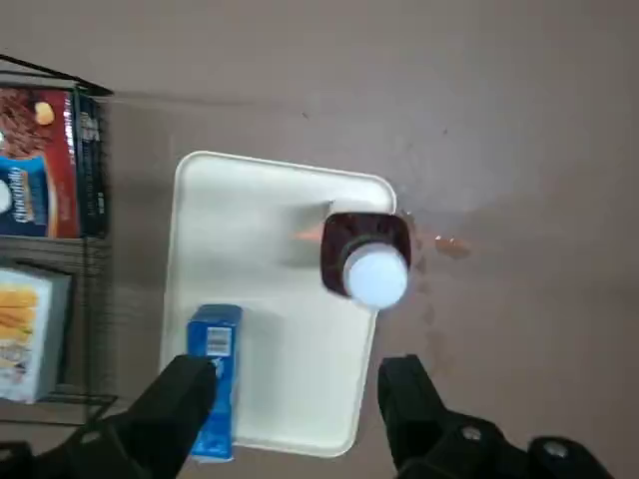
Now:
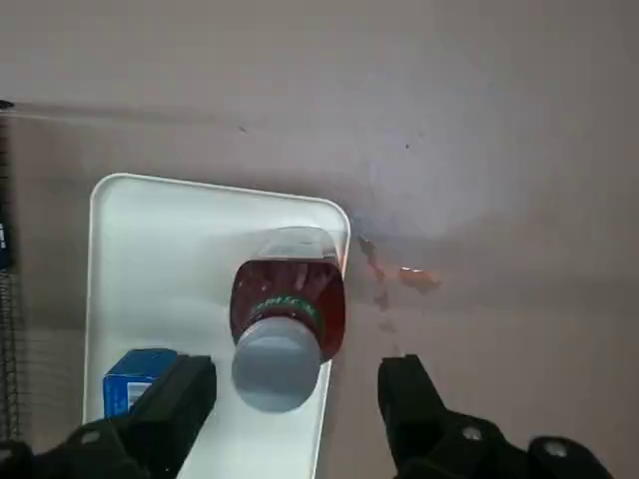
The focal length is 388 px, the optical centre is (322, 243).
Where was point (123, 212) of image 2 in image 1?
[201, 185]
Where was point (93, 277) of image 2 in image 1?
[174, 241]
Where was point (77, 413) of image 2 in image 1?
[155, 359]
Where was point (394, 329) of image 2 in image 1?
[430, 291]
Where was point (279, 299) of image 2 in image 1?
[368, 236]
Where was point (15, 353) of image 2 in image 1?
[105, 307]
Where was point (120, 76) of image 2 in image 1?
[203, 69]
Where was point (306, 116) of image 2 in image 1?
[359, 104]
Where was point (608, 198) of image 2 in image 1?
[619, 178]
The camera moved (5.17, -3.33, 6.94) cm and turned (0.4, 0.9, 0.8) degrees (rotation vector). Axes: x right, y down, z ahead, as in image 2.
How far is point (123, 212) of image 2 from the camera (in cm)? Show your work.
In image 1: (201, 185)
Lens distortion: small
Corrected for the turn = (201, 185) rotated by (-0.4, -0.9, -0.8) degrees = (194, 189)
Parallax in x = 194 − 123 = 71 px
Pixels from centre = 194 − 322 = -128 px
Depth = (focal length × move right − pixels from centre × move ahead) / parallax = (388 × 5.17 − (-128) × 6.94) / 71 = (2005.96 − (-888.32)) / 71 = 2894.28 / 71 = 40.8 cm
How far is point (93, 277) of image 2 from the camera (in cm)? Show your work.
In image 1: (174, 241)
Lens distortion: small
Corrected for the turn = (174, 241) rotated by (-0.4, -0.9, -0.8) degrees = (167, 246)
Parallax in x = 167 − 93 = 74 px
Pixels from centre = 167 − 322 = -155 px
Depth = (focal length × move right − pixels from centre × move ahead) / parallax = (388 × 5.17 − (-155) × 6.94) / 74 = (2005.96 − (-1075.7)) / 74 = 3081.66 / 74 = 41.6 cm
